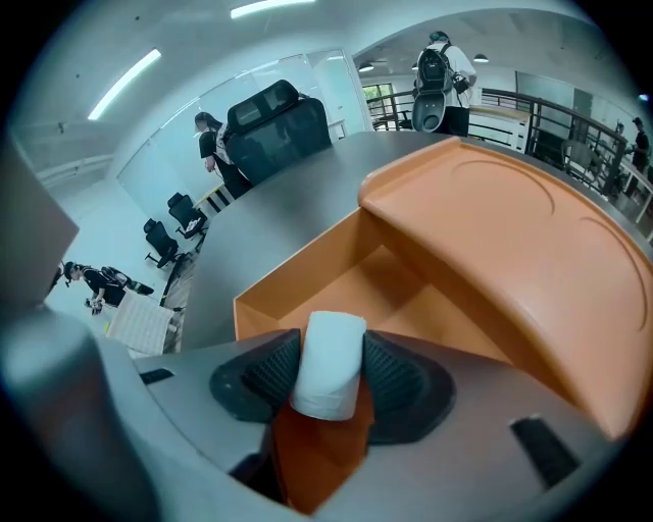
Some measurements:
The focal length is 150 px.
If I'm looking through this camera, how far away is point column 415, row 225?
8.2 cm

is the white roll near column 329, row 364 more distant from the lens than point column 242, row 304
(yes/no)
no

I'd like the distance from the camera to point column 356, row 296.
13.5 cm

